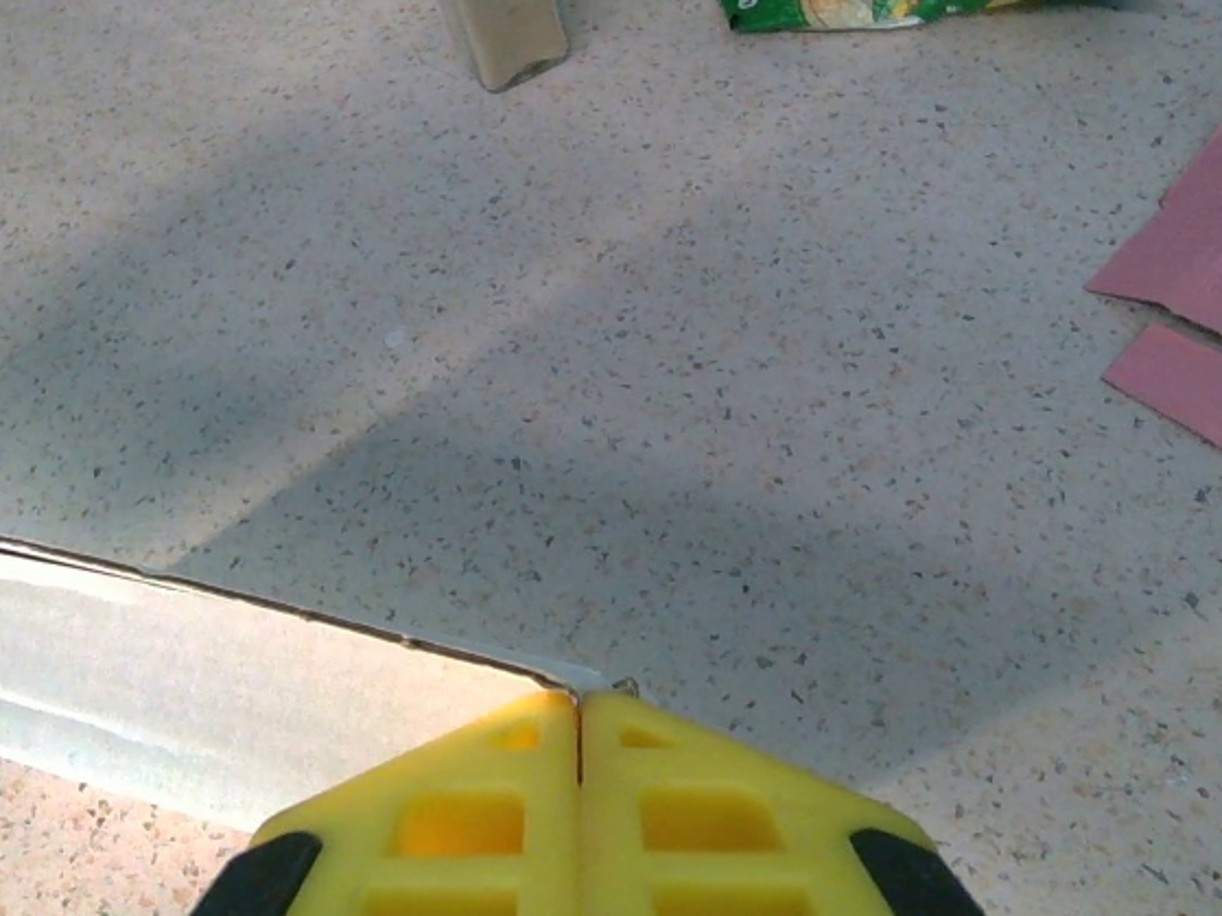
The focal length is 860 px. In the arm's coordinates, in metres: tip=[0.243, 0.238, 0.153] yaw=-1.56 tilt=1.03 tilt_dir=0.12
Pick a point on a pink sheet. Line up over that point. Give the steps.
Pink sheet: pixel (1205, 388)
Going straight down, the gripper lands at: (680, 861)
Error right in the picture ~ 0.157 m
Error up in the picture ~ 0.116 m
Picture right, in the arm's axes = (cos(yaw), sin(yaw)) = (cos(-1.56), sin(-1.56)) = (0.011, -1.000)
Picture up, in the arm's axes = (-sin(yaw), cos(yaw)) = (1.000, 0.011)
Move = error right * picture right + error up * picture up = 0.157 * (0.011, -1.000) + 0.116 * (1.000, 0.011) = (0.118, -0.156) m
Target = tip + move = (0.243, 0.238) + (0.118, -0.156) = (0.361, 0.082) m
Length of the move = sqrt(0.118**2 + (-0.156)**2) = 0.196 m
Already lined up (within 0.02 m)? 0.196 >= 0.02, so no
